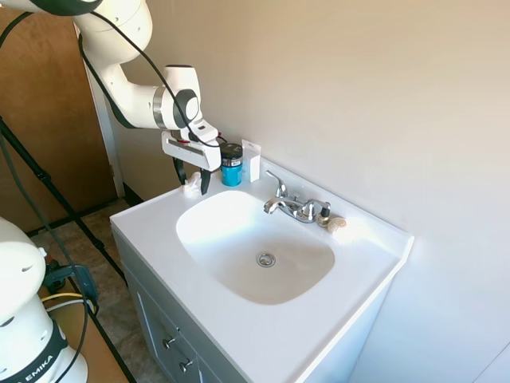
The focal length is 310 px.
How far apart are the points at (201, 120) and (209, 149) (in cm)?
8.2
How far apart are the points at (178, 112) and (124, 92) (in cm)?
12.1
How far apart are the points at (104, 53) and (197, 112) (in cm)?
25.7
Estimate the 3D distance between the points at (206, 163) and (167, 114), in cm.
18.0
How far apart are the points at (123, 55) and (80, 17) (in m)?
0.078
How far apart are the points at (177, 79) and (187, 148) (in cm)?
19.3
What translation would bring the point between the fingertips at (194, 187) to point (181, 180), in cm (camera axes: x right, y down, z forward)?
-4.2, -2.1, 0.7
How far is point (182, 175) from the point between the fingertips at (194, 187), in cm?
5.0
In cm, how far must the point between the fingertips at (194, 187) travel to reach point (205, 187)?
5.6
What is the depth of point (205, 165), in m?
0.822
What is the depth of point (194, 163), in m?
0.846
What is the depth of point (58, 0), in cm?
30.8
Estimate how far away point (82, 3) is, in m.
0.325
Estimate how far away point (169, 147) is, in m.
0.887
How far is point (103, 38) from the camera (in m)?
0.469
